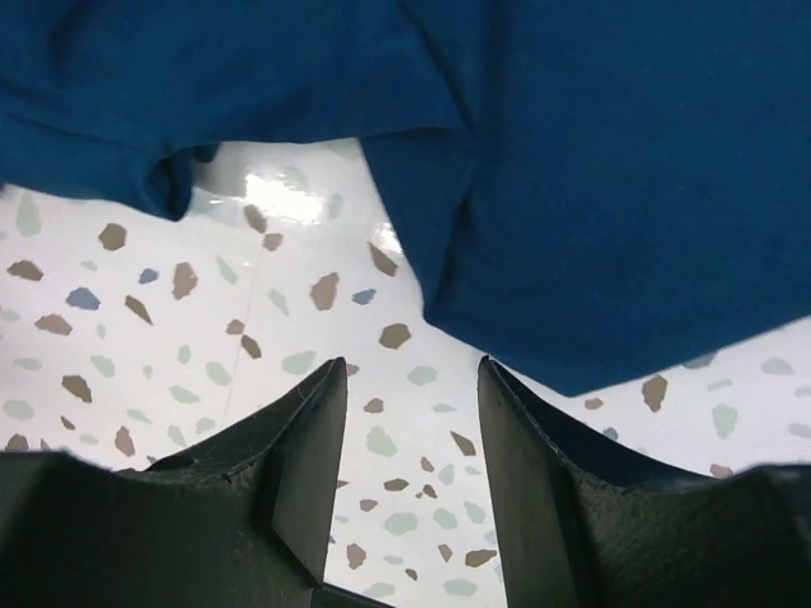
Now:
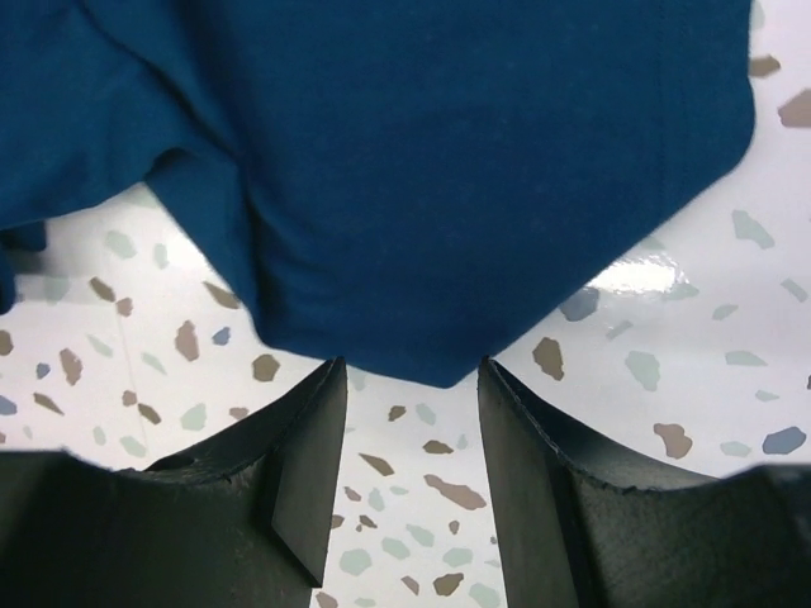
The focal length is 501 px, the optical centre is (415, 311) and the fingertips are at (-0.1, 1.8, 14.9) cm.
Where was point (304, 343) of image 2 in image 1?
[464, 329]
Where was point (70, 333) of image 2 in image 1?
[198, 249]
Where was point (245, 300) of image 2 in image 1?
[421, 275]
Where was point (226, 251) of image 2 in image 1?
[429, 228]
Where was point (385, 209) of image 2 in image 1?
[582, 234]
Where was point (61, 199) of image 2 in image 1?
[275, 127]
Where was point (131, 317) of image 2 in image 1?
[274, 252]
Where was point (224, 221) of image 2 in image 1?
[442, 202]
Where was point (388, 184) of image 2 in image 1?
[595, 214]
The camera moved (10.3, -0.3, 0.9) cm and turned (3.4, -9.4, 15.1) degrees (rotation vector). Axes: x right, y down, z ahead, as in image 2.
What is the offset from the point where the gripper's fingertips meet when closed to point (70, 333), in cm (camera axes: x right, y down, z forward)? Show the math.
Match in image 1: (198, 249)
Lens distortion: small
Corrected for the turn = (198, 249) rotated by (-3.4, 9.4, -15.1) degrees = (285, 326)
Parallax in x = 285 - 70 = 215 px
Pixels from centre = 285 - 415 = -130 px
Depth = (focal length * move right - pixels from centre * move ahead) / parallax = (501 * 10.3 - (-130) * 0.9) / 215 = (5160.3 - (-117)) / 215 = 5277.3 / 215 = 24.5 cm
Right of the camera ≈ -17.1 cm
Down from the camera ≈ 1.1 cm
Offset = (right, down, depth) - fingertips = (-17.1, 1.1, 24.5) - (-0.1, 1.8, 14.9) = (-17.0, -0.7, 9.6) cm
Would the fingertips close on that exact spot? no
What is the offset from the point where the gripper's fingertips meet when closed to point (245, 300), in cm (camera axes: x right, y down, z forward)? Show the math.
Match in image 1: (421, 275)
Lens distortion: small
Corrected for the turn = (421, 275) rotated by (-3.4, 9.4, -15.1) degrees = (497, 293)
Parallax in x = 497 - 245 = 252 px
Pixels from centre = 497 - 415 = 82 px
Depth = (focal length * move right - pixels from centre * move ahead) / parallax = (501 * 10.3 - 82 * 0.9) / 252 = (5160.3 - 73.8) / 252 = 5086.5 / 252 = 20.2 cm
Right of the camera = (x - centre x) * depth / focal length = (245 - 415) * 20.2 / 501 = -6.9 cm
Down from the camera = (y - centre y) * depth / focal length = (300 - 311) * 20.2 / 501 = -0.4 cm
Offset = (right, down, depth) - fingertips = (-6.9, -0.4, 20.2) - (-0.1, 1.8, 14.9) = (-6.8, -2.2, 5.3) cm
Would the fingertips close on that exact spot? no
